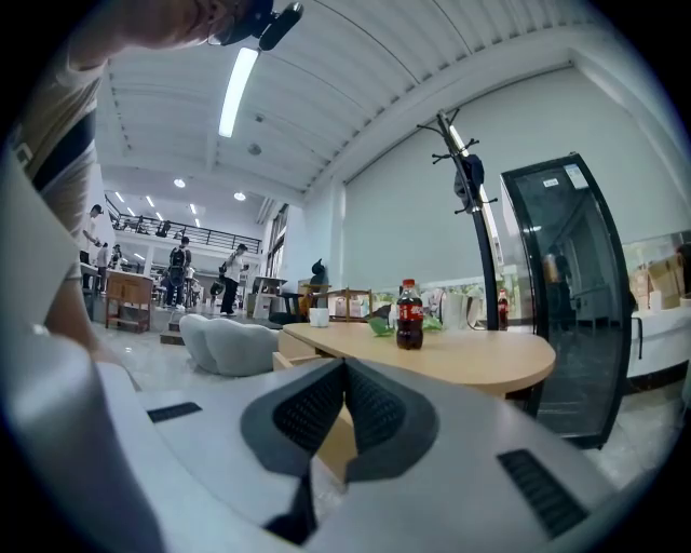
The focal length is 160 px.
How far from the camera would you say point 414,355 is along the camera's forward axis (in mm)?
297

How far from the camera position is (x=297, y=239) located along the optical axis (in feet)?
11.024

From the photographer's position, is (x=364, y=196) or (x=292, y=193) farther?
(x=292, y=193)

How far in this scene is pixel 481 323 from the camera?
96.8cm

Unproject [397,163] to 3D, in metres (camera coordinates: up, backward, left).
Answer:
(1.377, -1.702, -0.609)

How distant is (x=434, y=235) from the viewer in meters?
1.294

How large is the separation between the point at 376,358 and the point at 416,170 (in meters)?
1.901

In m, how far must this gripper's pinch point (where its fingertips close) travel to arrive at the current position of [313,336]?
0.446

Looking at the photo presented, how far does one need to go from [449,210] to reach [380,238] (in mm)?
784

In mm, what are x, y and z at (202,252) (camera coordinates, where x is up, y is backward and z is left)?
(1073, -5630, 6254)

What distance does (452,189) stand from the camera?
1180 millimetres

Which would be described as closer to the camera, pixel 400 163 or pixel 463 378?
pixel 463 378

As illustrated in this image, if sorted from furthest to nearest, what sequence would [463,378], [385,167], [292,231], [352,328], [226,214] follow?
[226,214] → [292,231] → [385,167] → [352,328] → [463,378]

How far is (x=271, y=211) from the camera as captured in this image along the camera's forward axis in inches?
243.75

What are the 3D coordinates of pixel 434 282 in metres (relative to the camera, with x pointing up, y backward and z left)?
(-0.044, -1.247, -0.713)

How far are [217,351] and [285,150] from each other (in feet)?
9.423

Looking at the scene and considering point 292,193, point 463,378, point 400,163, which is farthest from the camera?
point 292,193

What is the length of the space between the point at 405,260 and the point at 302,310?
120.6cm

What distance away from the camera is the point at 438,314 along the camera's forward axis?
3.316 ft

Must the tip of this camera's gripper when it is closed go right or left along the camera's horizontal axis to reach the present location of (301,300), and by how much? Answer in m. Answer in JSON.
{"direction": "left", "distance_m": 0.504}

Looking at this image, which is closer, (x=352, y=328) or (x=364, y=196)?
(x=352, y=328)

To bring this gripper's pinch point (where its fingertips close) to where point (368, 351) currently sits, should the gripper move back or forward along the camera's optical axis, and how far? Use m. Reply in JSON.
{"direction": "forward", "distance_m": 0.237}

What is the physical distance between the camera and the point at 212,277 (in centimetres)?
596.0

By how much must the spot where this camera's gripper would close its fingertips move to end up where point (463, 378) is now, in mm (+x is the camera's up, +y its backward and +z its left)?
(-82, -63, -162)

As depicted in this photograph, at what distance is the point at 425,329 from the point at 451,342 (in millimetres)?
198

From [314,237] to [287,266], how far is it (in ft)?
4.325

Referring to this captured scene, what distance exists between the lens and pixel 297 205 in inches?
128.49
